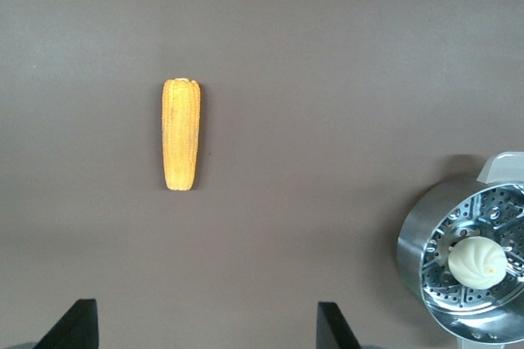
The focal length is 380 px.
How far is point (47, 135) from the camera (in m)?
0.55
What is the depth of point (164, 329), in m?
0.61
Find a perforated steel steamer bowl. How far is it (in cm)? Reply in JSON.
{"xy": [496, 206], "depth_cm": 56.7}
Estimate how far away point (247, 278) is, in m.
0.60
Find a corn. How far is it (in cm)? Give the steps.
Position in the image: (182, 93)
Opposite edges: (181, 78), (181, 189)
Apparent span = 189 - 78 = 111 px
True span: about 15.2 cm
Distance = focal length * true span / apparent span = 380 * 15.2 / 111 = 52.0 cm
